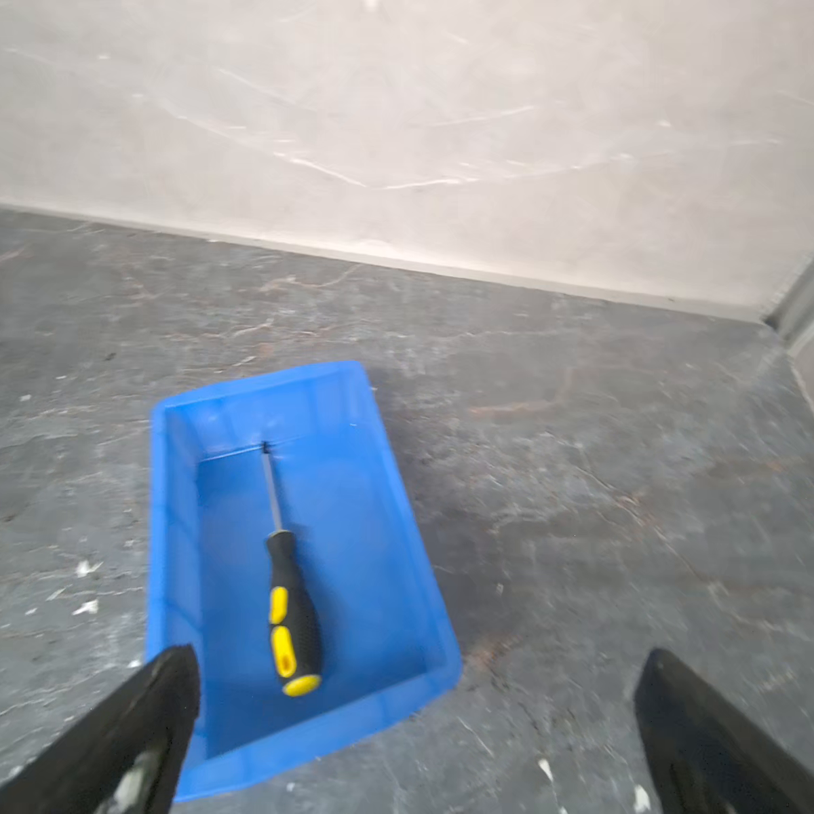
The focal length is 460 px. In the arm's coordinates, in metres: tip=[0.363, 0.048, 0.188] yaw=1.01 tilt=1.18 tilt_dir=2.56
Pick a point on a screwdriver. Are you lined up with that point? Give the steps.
Screwdriver: at (295, 631)
Where the gripper would land if it went straight down: (396, 762)
Error right in the image ≈ -0.055 m
Error up in the image ≈ 0.049 m
Image right, in the arm's axes = (cos(yaw), sin(yaw)) = (cos(1.01), sin(1.01)) = (0.532, 0.847)
Image up, in the arm's axes = (-sin(yaw), cos(yaw)) = (-0.847, 0.532)
Move = error right × image right + error up × image up = -0.055 × (0.532, 0.847) + 0.049 × (-0.847, 0.532) = (-0.071, -0.021) m
Target = tip + move = (0.363, 0.048) + (-0.071, -0.021) = (0.292, 0.027) m
Length of the move = √((-0.071)² + (-0.021)²) = 0.074 m
Lined up (within 0.02 m)? 0.074 ≥ 0.02, so no
